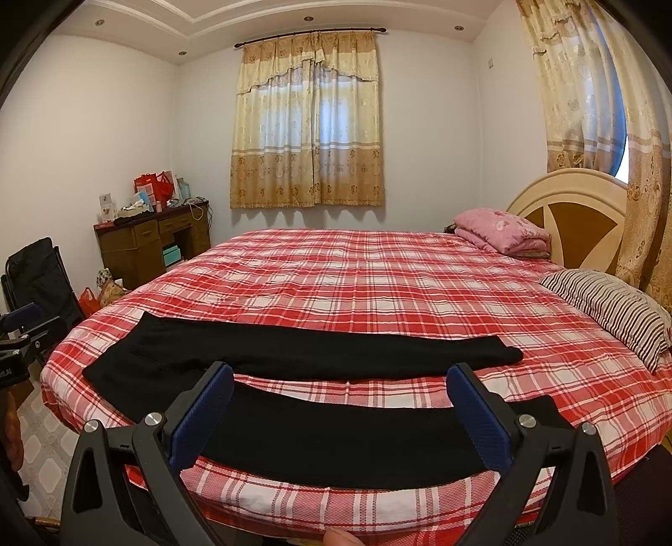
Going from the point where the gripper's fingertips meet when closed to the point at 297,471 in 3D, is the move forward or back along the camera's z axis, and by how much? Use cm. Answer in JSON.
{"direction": "forward", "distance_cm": 11.7}

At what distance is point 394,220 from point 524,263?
59.08 inches

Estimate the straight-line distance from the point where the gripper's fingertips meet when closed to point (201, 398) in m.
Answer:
0.072

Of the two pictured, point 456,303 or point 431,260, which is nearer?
point 456,303

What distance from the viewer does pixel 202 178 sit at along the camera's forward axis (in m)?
2.306

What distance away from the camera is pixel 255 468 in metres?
0.247

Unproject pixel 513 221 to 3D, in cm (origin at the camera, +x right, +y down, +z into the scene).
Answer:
(94.5, -36.6, 112.5)

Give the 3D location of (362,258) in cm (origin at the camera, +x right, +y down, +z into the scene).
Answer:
(9.5, -12.6, 105.2)

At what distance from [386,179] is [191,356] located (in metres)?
2.236

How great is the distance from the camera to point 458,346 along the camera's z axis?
0.457 meters

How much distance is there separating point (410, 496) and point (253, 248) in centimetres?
118.4

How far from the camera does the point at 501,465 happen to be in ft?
0.185

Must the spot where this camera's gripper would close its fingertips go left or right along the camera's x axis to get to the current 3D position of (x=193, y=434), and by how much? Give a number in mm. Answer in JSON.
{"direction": "left", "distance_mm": 53}

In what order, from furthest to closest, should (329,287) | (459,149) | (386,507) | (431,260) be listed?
(459,149) > (431,260) > (329,287) > (386,507)

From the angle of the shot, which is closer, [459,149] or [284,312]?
[284,312]

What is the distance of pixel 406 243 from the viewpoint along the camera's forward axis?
50.51 inches

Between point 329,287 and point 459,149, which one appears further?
point 459,149

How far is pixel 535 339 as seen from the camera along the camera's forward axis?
0.461 meters

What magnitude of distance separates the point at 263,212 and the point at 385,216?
1.194 m

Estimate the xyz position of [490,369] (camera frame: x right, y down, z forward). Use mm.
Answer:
(266, 142, 380)

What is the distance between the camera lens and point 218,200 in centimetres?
239.0

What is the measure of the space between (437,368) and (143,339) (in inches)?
23.43

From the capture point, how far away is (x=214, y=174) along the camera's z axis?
228.5 centimetres

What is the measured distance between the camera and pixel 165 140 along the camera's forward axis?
204.8 cm

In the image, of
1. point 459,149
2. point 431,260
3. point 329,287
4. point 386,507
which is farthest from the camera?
point 459,149

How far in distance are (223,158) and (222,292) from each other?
2198mm

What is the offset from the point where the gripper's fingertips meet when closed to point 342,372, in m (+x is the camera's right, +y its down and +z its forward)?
(0.005, 0.098, 0.269)
